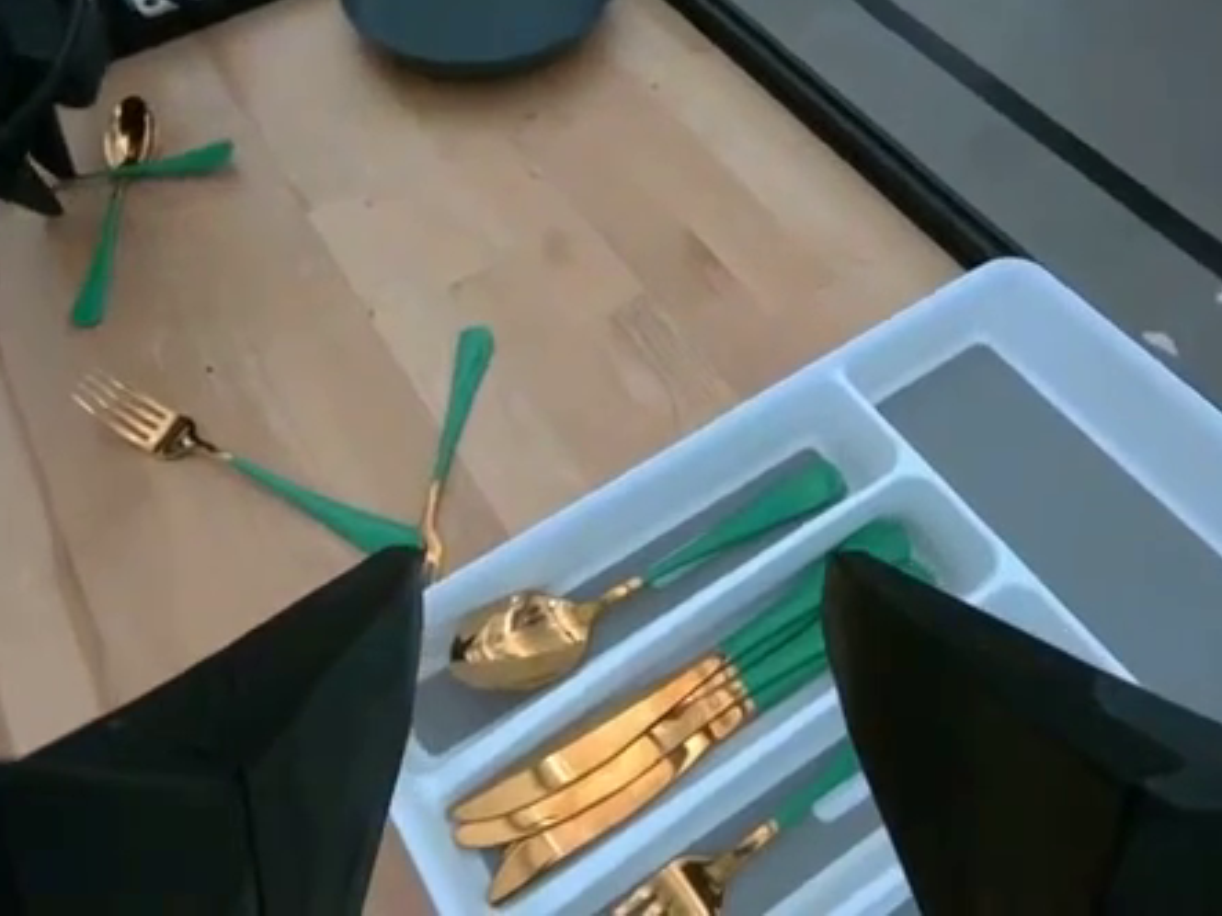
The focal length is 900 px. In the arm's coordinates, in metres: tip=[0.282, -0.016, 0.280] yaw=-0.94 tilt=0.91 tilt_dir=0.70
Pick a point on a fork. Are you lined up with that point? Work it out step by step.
Fork: at (142, 420)
Spot straight below the gripper: (636, 839)
Offset right in the picture ≈ -0.247 m
Offset up in the picture ≈ 0.204 m
Picture right, in the arm's axes = (cos(yaw), sin(yaw)) = (cos(-0.94), sin(-0.94)) = (0.590, -0.808)
Picture up, in the arm's axes = (-sin(yaw), cos(yaw)) = (0.808, 0.590)
Move = offset right × picture right + offset up × picture up = -0.247 × (0.590, -0.808) + 0.204 × (0.808, 0.590) = (0.019, 0.320) m
Target = tip + move = (0.282, -0.016) + (0.019, 0.320) = (0.301, 0.304) m
Length of the move = √(0.019² + 0.320²) = 0.321 m
Lined up (within 0.02 m)? 0.321 ≥ 0.02, so no
